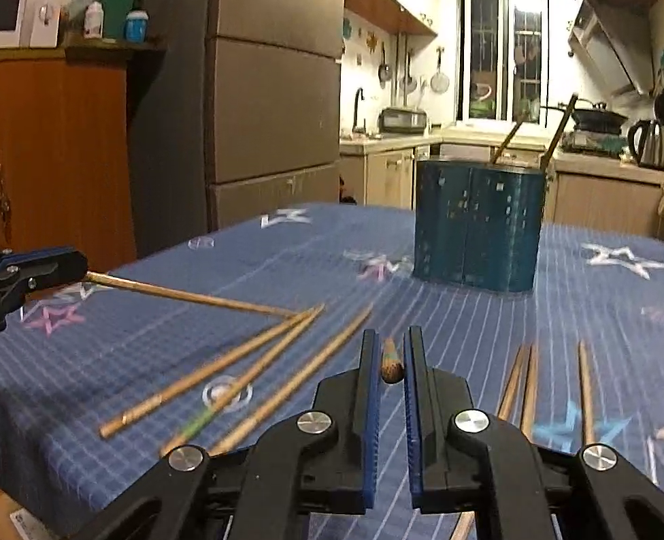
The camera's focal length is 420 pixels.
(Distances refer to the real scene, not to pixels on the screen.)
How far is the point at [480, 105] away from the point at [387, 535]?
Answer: Straight line: 3649 mm.
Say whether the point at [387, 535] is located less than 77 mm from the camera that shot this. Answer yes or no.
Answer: no
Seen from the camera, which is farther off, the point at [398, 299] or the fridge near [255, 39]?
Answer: The fridge near [255, 39] is deeper.
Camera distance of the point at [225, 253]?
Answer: Around 590 mm.
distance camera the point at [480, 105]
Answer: Its depth is about 3244 mm.
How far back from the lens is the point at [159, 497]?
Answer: About 63 mm.
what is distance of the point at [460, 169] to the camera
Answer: The point at [460, 169] sits about 417 mm away.
